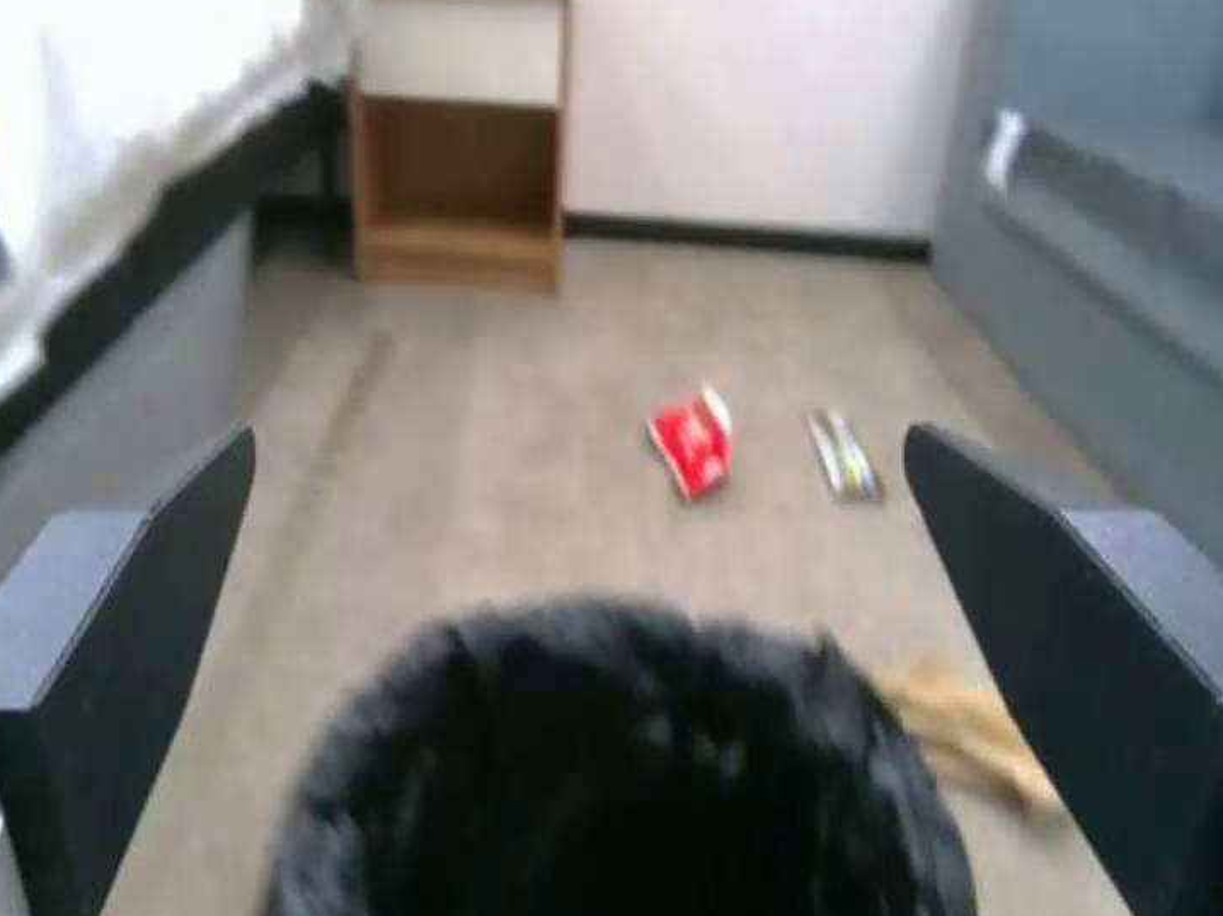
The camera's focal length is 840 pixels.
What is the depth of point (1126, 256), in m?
1.11
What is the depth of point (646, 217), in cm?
189.5
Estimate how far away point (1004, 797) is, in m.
0.73
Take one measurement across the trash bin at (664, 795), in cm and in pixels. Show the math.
Physical size ~ 26.8 cm
Opposite edges: (295, 795), (937, 795)
Apparent size = 937 - 295 = 642 px
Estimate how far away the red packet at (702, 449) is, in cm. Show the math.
Physical size ~ 11.7 cm
Opposite edges: (679, 406), (721, 482)
Apparent size = sqrt((721 - 679)**2 + (482 - 406)**2) = 87 px
Depth = focal length * physical size / apparent size = 840 * 11.7 / 87 = 113.0 cm
